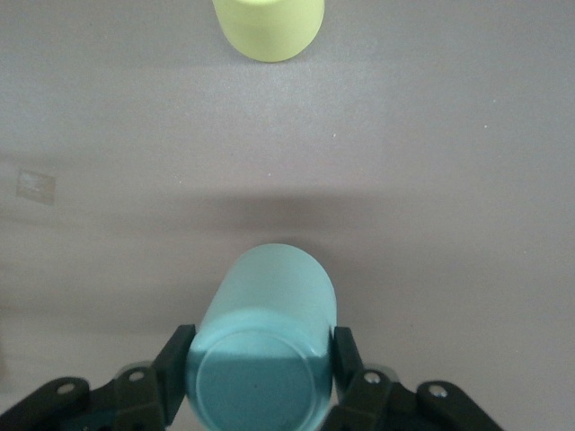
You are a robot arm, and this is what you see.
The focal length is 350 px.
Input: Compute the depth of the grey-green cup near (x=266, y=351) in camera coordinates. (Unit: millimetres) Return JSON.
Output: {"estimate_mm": 126}
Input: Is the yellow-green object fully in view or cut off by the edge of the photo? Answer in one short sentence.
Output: It is cut off by the top edge of the photo.
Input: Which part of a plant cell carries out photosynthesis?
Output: The chloroplast
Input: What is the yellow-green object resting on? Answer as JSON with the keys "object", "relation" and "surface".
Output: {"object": "yellow-green object", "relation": "on", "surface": "plain grey surface"}
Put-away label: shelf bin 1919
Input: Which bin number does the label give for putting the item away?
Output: Bin 1919
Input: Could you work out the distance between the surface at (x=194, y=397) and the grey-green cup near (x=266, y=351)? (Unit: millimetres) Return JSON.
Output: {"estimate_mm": 33}
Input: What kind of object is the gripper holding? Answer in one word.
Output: Cup
